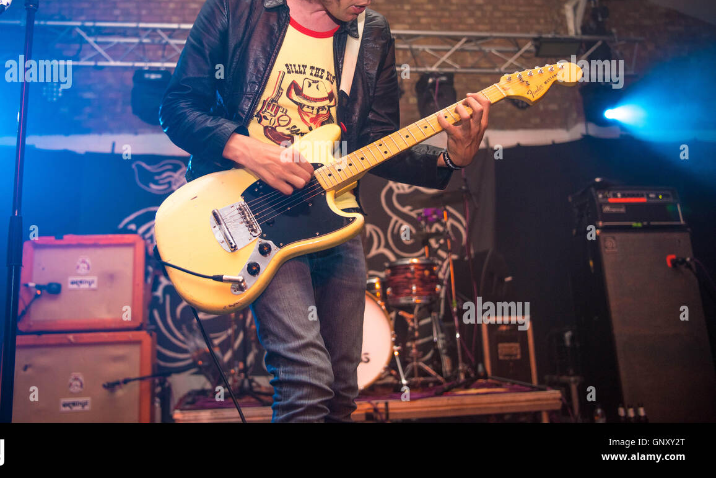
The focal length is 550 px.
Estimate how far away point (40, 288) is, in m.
4.15
